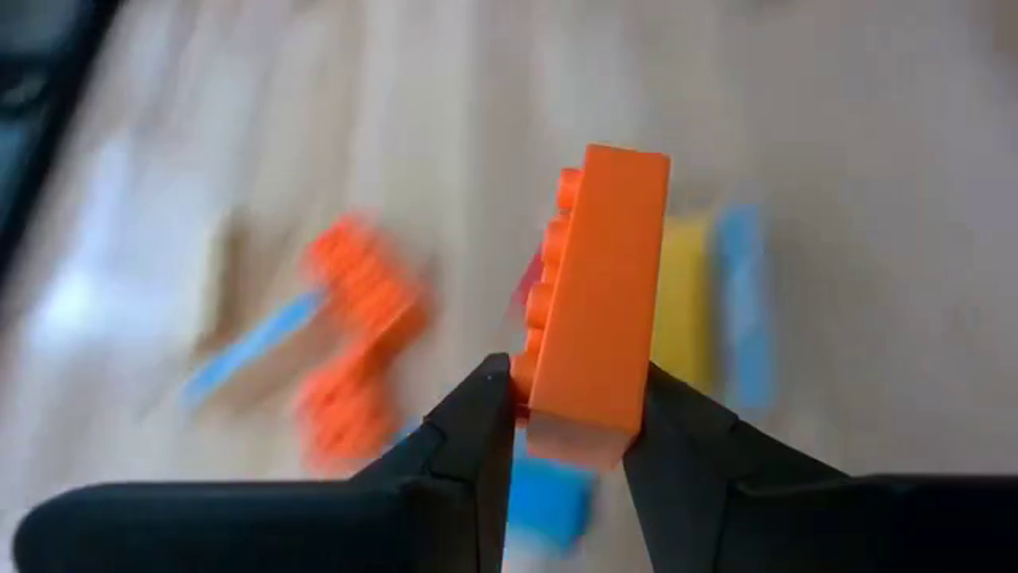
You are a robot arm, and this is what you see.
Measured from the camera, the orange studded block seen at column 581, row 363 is 0.09 m away.
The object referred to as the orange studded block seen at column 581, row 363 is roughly 0.07 m long.
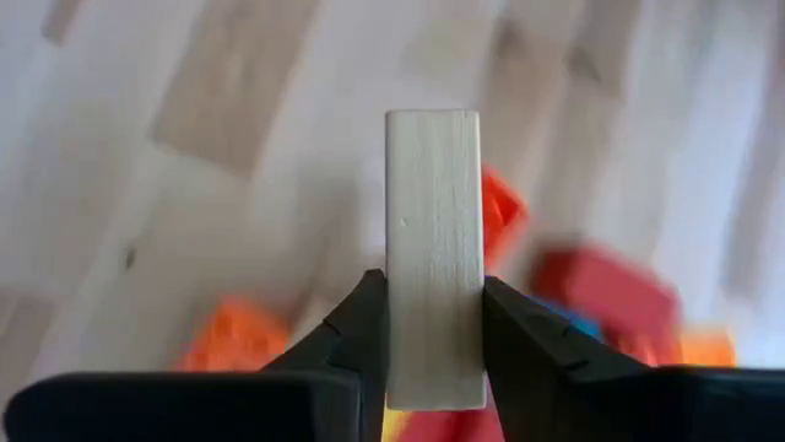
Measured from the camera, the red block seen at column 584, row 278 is 0.18 m away.
